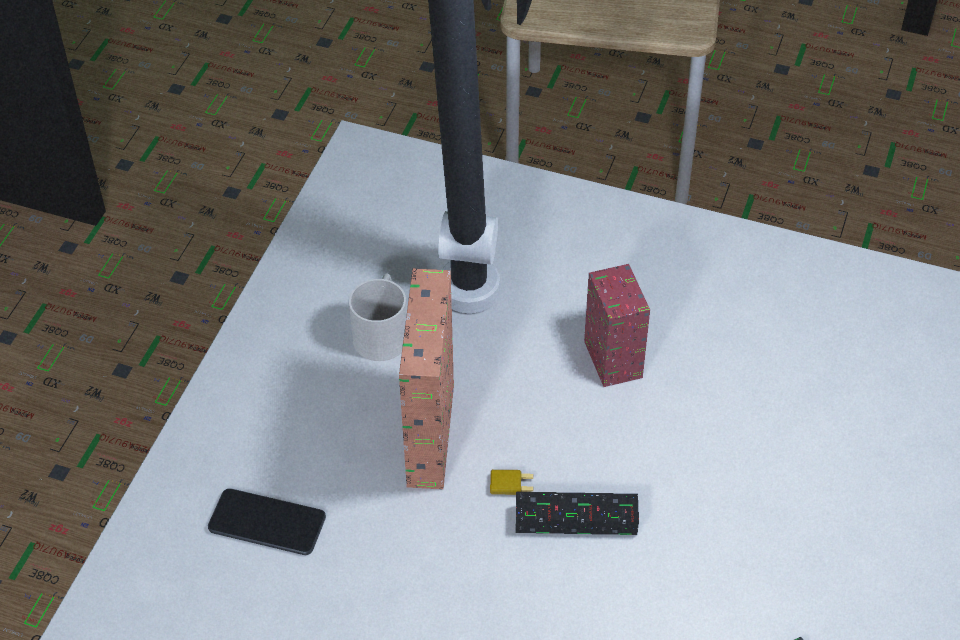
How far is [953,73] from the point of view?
13.235ft

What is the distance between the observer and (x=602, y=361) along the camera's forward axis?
2.559m

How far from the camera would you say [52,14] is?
3.314 meters

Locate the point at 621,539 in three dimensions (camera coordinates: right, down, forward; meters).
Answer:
(0.201, 0.312, 2.416)

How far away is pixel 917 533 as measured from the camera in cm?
241.9

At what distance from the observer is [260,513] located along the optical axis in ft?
7.997

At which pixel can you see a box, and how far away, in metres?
[427, 378], 2.270 metres

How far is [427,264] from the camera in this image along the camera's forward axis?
2.751m

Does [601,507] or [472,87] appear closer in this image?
[472,87]

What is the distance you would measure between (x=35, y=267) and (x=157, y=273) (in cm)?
26.6

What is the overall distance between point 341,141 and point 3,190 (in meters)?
1.150

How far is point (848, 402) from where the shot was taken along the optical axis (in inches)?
101.12

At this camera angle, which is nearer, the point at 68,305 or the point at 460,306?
the point at 460,306

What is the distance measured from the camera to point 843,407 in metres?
2.563

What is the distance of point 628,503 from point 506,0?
144.0 centimetres

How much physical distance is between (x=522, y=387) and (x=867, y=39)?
192.1 cm

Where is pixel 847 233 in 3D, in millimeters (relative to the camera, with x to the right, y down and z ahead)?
(801, -189, 3707)

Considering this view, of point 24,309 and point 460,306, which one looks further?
point 24,309
